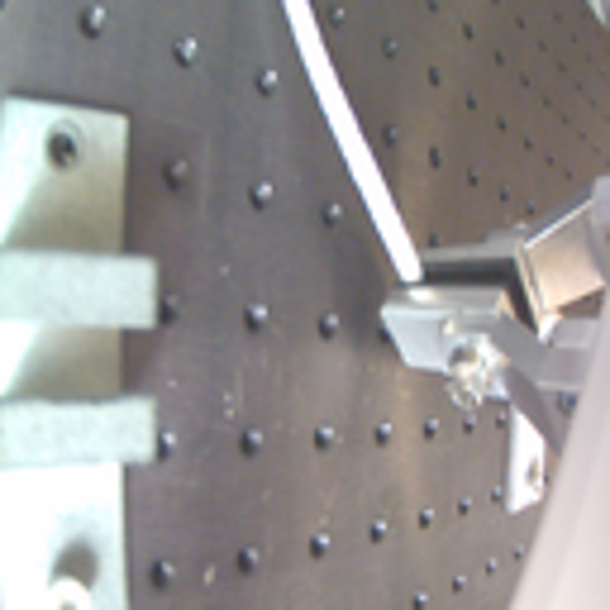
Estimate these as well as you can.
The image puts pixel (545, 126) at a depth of 238 mm.
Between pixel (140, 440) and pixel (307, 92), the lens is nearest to pixel (140, 440).
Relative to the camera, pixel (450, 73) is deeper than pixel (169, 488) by 71 mm.
